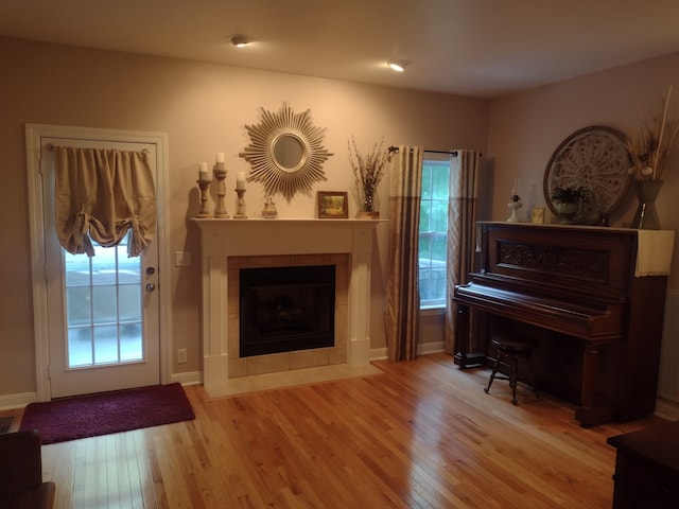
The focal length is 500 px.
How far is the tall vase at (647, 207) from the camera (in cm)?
347.3
